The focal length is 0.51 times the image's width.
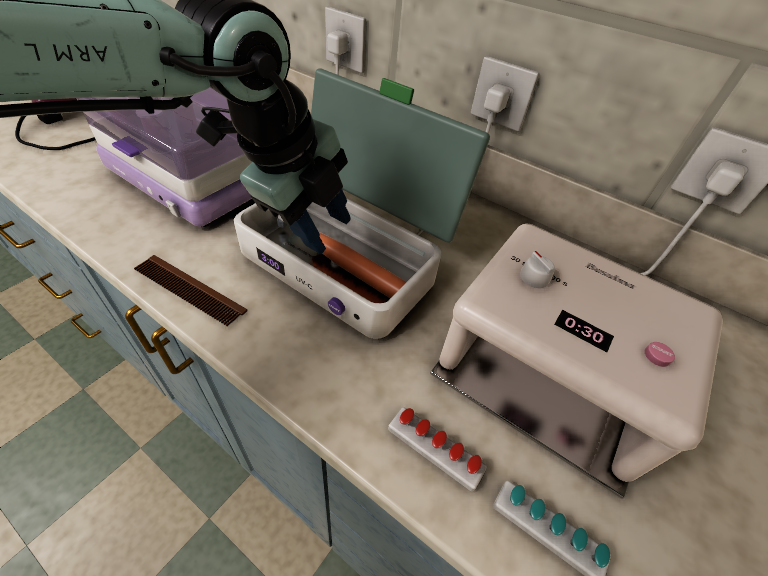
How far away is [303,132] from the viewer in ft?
1.153

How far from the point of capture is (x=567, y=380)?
1.153ft

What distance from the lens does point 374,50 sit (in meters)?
0.689

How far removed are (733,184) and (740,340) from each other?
21.4cm

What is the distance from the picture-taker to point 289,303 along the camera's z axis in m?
0.523

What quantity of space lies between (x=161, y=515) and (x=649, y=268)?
1.264 m

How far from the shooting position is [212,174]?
565 millimetres

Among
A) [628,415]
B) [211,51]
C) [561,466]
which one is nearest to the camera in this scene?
[211,51]

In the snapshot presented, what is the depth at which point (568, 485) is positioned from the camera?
15.66 inches

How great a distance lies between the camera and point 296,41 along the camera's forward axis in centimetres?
77.5

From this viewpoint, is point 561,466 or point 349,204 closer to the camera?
point 561,466

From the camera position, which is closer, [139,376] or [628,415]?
[628,415]

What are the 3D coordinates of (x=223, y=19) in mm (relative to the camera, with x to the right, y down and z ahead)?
(-103, -172, 261)

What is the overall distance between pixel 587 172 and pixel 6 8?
2.058 ft

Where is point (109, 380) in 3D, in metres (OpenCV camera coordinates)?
(-0.891, 0.300, 1.322)

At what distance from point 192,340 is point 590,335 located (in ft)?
1.392

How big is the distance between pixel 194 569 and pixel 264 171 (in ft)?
3.559

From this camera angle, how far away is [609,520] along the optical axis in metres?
0.380

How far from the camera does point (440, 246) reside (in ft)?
2.035

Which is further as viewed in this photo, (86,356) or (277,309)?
(86,356)

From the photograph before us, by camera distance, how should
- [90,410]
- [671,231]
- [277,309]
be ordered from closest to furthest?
[277,309] < [671,231] < [90,410]

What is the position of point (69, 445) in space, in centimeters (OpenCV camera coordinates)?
(-91.1, 45.6, 117.9)

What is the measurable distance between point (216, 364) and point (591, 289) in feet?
1.345
